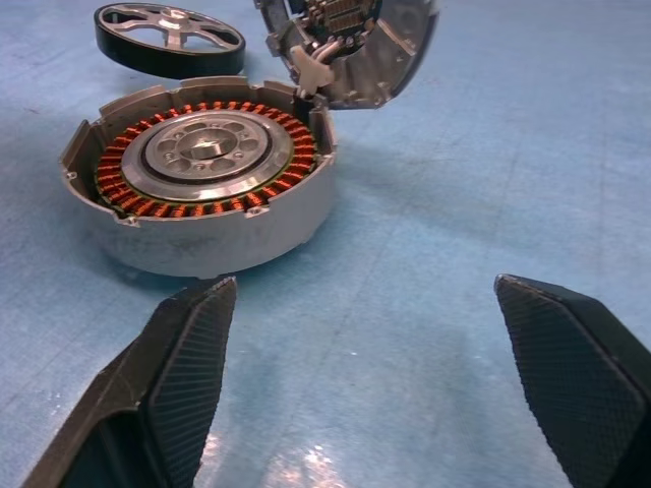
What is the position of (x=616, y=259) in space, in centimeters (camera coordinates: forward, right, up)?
(15.3, 11.5, -0.5)

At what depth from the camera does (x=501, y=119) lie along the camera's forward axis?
22.4 centimetres

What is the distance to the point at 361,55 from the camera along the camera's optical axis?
0.453ft

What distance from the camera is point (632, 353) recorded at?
0.06 meters

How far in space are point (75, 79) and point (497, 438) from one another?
302mm

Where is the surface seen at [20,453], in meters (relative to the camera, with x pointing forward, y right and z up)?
(0.106, -0.080, -0.056)

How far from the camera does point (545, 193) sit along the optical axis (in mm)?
180

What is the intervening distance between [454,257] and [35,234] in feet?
0.55

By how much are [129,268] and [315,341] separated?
0.08 meters

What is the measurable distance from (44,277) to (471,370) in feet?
0.50

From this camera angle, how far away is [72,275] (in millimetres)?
148

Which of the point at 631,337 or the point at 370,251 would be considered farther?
the point at 370,251

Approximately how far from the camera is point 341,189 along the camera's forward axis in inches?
7.06

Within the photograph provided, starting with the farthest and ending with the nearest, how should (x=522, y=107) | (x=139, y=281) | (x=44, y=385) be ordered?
(x=522, y=107) → (x=139, y=281) → (x=44, y=385)

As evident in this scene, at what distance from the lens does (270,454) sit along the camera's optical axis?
0.11 m

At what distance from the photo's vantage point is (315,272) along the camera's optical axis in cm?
14.7

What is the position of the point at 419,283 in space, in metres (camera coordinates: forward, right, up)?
(0.144, 0.036, -0.013)

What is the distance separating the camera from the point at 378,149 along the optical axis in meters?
0.20

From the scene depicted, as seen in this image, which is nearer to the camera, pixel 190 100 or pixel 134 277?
pixel 134 277

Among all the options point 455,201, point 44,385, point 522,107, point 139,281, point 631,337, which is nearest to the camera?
point 631,337

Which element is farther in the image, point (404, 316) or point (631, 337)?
point (404, 316)

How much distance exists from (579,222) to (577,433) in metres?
0.12

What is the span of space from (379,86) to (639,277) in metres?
0.12
